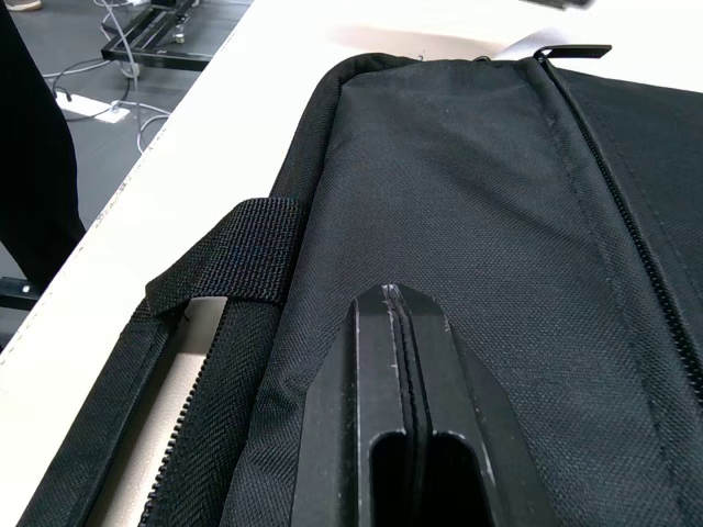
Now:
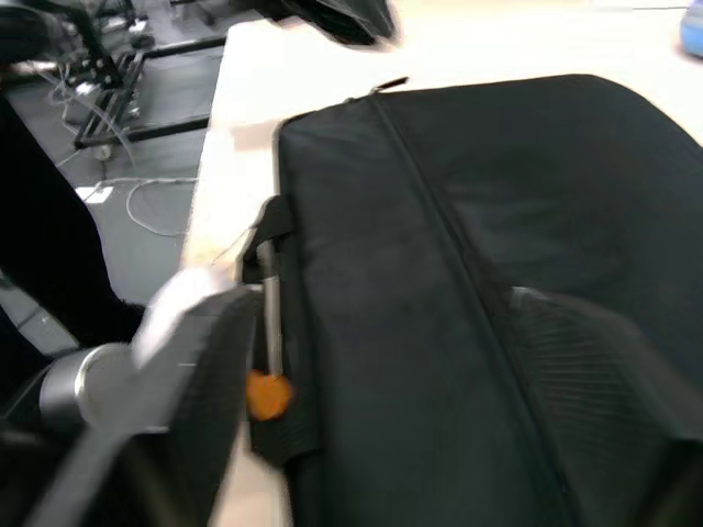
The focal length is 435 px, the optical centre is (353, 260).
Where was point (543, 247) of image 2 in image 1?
out of view
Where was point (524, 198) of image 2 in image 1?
out of view
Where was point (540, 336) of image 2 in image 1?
on the gripper
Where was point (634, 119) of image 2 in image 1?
out of view
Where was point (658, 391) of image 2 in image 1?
on the gripper
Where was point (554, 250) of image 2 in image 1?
out of view
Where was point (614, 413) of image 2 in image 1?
on the gripper
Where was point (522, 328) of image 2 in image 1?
on the gripper
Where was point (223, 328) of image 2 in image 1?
on the gripper
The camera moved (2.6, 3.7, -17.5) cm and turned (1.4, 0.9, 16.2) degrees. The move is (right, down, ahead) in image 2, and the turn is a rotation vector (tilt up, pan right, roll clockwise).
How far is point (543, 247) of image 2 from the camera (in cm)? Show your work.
Match in image 1: out of view, so can't triangulate
Depth: about 24.9 cm
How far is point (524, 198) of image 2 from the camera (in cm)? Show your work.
Match in image 1: out of view, so can't triangulate
Depth: about 27.6 cm
